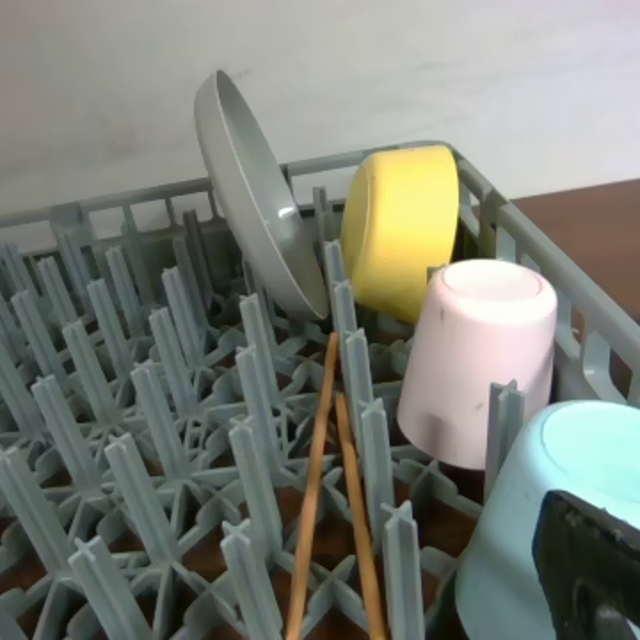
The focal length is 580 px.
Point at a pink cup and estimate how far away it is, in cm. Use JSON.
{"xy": [489, 313], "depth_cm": 25.0}
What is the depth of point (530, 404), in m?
0.266
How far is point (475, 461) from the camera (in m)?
0.278
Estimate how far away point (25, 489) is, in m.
0.258
